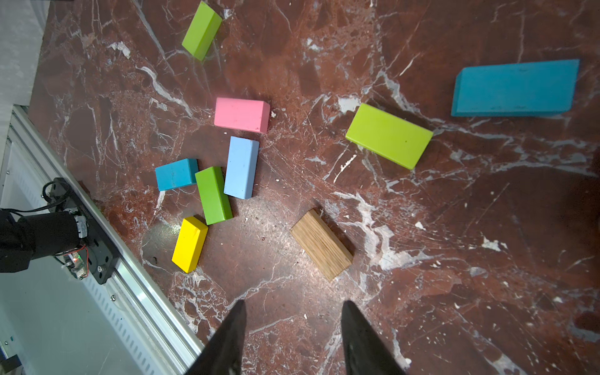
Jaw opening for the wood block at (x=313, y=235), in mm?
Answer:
31 mm.
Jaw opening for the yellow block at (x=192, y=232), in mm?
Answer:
33 mm.
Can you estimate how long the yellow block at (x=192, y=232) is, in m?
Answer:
0.064 m.
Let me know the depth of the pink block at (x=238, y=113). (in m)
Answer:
0.224 m.
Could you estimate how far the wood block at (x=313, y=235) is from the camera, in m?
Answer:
0.203 m.
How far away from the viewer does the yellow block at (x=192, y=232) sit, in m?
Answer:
0.260 m.
